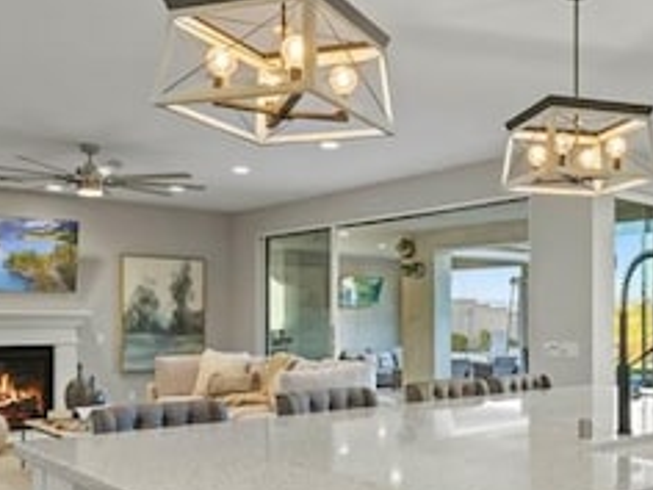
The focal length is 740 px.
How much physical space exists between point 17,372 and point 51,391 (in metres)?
0.38

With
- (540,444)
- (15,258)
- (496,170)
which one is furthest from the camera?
(15,258)

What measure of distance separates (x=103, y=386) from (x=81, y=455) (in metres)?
7.44

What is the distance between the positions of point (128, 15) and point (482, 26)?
62.6 inches

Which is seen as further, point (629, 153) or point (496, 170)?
point (496, 170)

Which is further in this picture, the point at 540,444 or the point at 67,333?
the point at 67,333

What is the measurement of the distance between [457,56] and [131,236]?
6386mm

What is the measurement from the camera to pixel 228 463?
1889mm

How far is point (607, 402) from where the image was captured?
9.70 feet

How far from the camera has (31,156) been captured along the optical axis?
273 inches

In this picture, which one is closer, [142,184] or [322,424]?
[322,424]

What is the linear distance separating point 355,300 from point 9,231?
3.63 meters

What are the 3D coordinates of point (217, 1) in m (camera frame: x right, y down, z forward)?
(-0.24, -0.58, 1.96)

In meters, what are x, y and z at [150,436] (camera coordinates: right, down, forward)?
(-0.52, 0.60, 2.39)

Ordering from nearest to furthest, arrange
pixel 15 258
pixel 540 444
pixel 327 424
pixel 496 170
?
pixel 540 444 < pixel 327 424 < pixel 496 170 < pixel 15 258

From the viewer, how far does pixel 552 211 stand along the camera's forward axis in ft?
19.2

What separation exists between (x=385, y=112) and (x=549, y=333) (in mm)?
4069

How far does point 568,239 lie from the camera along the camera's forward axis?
568cm

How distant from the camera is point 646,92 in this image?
14.0 feet

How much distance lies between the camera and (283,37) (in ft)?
6.60

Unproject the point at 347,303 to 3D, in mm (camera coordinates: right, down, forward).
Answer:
(285, 677, 8379)

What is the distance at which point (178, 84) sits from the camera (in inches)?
84.7

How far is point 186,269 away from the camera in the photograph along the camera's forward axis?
9.76 m
